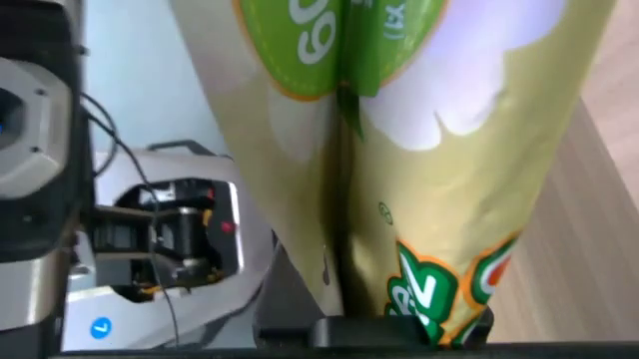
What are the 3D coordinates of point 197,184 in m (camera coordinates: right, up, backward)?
(-0.346, -0.022, -0.934)

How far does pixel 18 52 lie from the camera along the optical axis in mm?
283

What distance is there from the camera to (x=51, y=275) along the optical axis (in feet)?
0.872

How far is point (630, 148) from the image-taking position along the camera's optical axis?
0.427 meters

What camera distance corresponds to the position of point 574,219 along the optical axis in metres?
0.429

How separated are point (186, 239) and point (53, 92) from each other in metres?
0.635

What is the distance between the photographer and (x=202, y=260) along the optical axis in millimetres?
855

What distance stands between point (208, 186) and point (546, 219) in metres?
0.799

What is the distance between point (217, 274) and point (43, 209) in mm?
627

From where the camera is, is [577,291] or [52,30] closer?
[52,30]

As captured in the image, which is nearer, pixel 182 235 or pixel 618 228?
pixel 618 228

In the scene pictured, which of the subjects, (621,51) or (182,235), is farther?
(182,235)

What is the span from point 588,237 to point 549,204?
62 millimetres

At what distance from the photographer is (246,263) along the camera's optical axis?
0.874 metres

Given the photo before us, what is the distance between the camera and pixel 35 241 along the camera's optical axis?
0.871 feet

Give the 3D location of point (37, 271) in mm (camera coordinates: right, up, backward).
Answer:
(-225, -76, -260)

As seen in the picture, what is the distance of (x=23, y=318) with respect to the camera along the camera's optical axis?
25.0 centimetres
